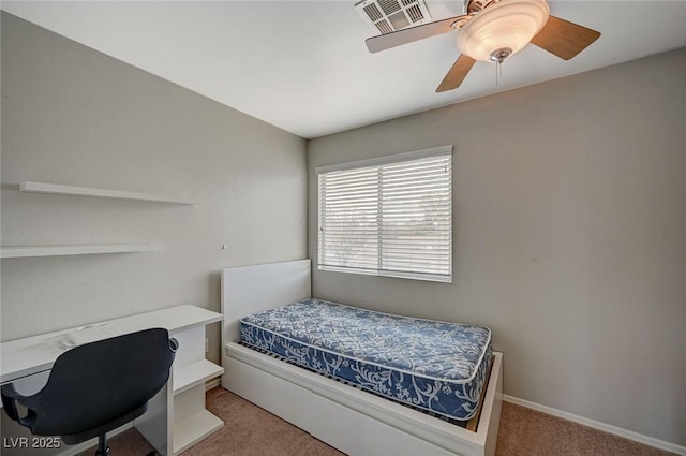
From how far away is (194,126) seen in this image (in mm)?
2312

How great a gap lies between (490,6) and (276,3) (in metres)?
1.01

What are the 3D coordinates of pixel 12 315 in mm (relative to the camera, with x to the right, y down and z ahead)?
(-1775, 472, 1494)

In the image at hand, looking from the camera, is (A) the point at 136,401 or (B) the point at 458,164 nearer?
(A) the point at 136,401

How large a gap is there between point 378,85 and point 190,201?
5.76 feet

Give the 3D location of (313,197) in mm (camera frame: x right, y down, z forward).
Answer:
(-361, -368, 3412)

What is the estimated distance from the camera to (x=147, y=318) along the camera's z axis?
188cm

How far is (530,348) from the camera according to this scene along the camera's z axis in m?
2.17

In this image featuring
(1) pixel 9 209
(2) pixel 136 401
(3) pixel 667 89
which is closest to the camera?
(2) pixel 136 401

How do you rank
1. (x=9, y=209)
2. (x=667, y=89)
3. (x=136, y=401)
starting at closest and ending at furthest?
(x=136, y=401)
(x=9, y=209)
(x=667, y=89)

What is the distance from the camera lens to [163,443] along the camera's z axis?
1.68 m

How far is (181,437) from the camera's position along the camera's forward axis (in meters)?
1.80

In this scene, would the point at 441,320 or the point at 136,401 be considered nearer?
the point at 136,401

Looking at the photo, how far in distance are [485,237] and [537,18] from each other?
1628 mm

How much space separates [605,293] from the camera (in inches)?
76.1

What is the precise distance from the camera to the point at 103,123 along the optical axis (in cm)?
183

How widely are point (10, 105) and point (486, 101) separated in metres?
3.15

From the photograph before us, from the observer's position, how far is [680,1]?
1407 mm

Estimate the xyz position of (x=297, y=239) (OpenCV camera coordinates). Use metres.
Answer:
(-0.54, 0.14, 3.32)

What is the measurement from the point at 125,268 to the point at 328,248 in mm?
1917

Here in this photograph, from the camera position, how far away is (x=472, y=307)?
240 cm

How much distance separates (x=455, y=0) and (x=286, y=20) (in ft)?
2.87
